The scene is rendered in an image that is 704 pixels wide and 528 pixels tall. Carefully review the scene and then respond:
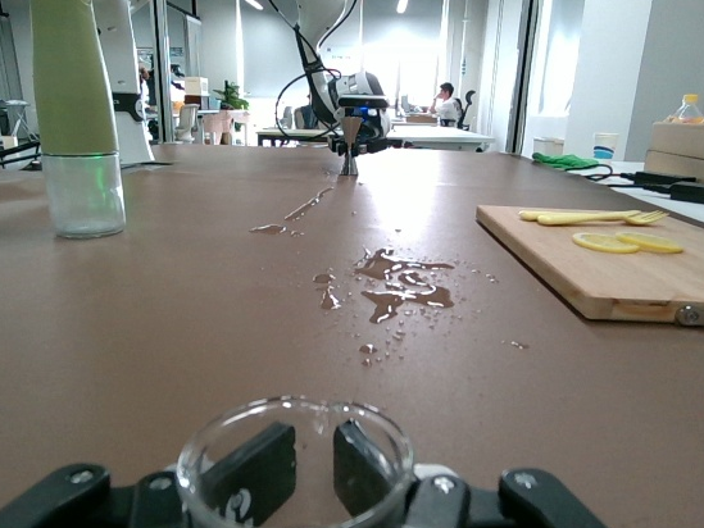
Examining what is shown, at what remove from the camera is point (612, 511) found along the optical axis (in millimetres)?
176

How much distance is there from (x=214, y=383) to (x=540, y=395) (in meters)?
0.164

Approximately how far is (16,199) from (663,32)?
3.105m

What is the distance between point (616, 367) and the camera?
0.913 ft

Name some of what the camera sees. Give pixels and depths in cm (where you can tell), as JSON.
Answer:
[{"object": "wet spill", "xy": [400, 285], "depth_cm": 40.0}, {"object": "small clear glass", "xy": [294, 427]}]

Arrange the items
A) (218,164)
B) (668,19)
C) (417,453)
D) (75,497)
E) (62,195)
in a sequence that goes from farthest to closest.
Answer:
(668,19), (218,164), (62,195), (417,453), (75,497)

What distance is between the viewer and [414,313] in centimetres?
34.5

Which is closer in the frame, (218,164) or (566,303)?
(566,303)

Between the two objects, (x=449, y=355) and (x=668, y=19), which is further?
(x=668, y=19)

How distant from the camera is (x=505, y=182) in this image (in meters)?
0.999

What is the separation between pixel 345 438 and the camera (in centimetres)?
14.0

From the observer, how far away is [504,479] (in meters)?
0.106

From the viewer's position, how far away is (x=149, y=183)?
852 millimetres

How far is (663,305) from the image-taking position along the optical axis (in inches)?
13.03

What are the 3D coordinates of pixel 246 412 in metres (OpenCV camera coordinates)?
(-0.036, 0.051, 0.171)

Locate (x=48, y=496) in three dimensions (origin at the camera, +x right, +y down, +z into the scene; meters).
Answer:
(-0.058, 0.045, 0.095)

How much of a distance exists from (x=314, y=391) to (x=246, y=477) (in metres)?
0.127

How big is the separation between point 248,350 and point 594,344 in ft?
0.692
